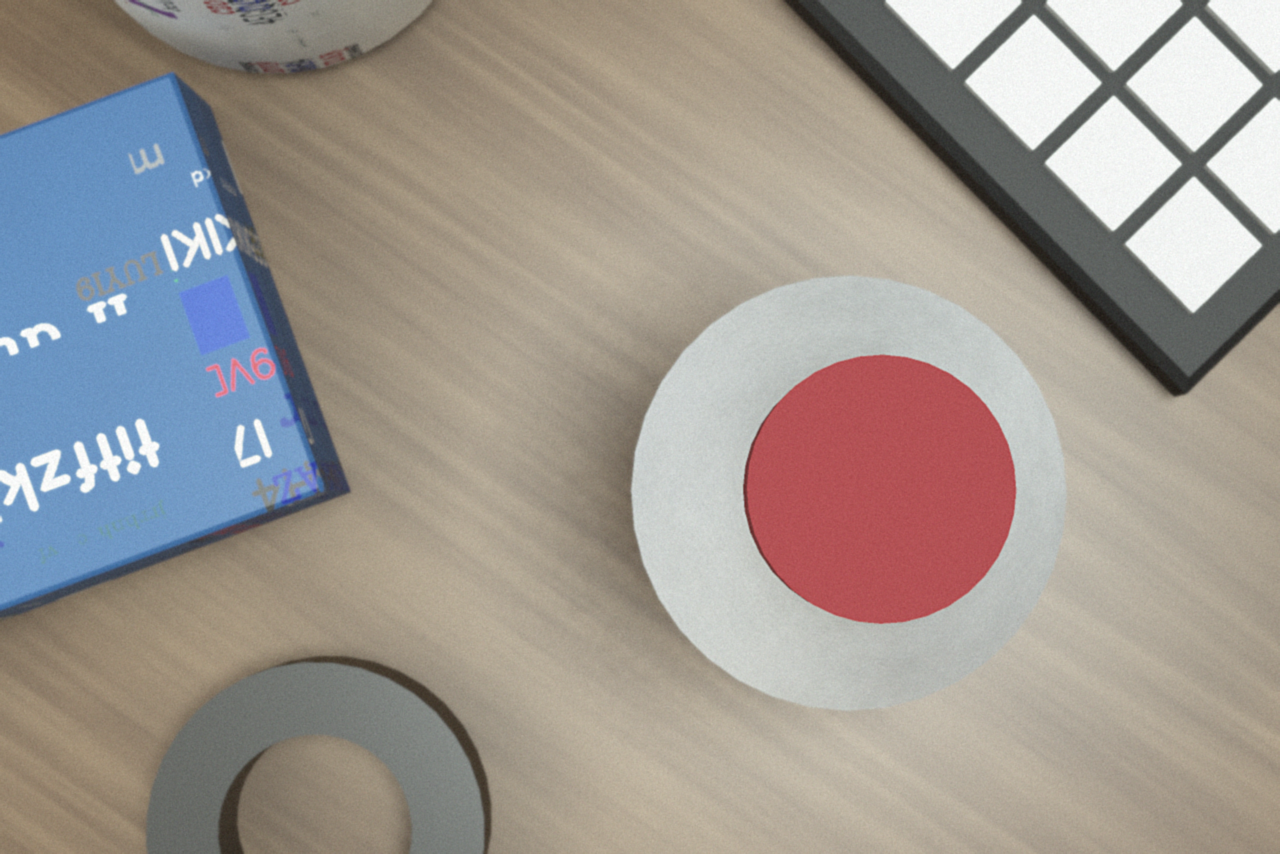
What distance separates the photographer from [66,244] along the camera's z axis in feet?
1.291

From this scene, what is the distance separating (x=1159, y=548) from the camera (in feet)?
1.397

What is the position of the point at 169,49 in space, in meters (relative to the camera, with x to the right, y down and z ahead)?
(-0.082, -0.066, 0.430)

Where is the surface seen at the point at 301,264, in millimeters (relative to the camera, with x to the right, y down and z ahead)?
(-59, -28, 428)

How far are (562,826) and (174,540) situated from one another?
0.281ft

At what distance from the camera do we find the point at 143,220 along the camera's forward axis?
394 millimetres

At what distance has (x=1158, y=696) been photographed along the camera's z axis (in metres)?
0.425

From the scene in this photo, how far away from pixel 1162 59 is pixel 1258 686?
0.109m

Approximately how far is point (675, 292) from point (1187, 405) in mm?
91

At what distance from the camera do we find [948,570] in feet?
0.900

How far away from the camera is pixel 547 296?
428 mm

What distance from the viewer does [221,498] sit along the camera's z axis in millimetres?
392

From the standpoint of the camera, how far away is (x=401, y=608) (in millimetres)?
426

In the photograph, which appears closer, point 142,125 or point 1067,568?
point 142,125

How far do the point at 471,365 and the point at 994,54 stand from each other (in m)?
0.104

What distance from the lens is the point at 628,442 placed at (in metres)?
0.427

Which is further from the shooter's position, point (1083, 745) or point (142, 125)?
point (1083, 745)

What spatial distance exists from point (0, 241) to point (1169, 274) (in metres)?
0.191

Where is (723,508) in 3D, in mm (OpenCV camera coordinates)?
(10, 10, 299)

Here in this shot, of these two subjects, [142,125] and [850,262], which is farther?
[850,262]

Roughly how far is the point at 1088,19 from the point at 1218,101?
0.026m
